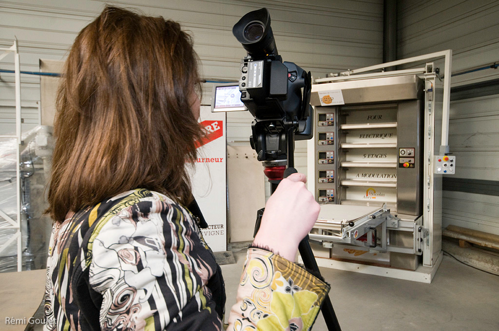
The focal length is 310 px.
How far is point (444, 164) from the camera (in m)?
2.875
